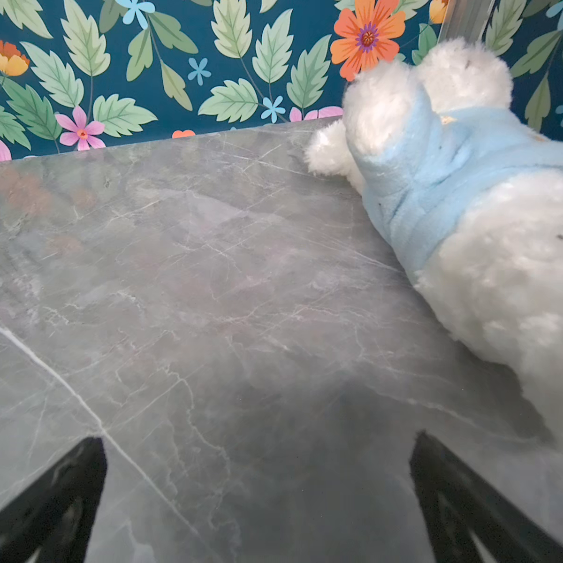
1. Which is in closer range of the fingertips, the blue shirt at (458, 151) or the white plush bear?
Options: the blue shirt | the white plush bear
the white plush bear
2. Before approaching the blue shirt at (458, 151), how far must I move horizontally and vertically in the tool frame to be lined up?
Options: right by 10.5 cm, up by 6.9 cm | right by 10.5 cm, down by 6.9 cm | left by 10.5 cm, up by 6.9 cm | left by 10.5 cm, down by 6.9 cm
right by 10.5 cm, up by 6.9 cm
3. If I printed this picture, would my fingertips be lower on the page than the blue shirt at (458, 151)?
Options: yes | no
yes
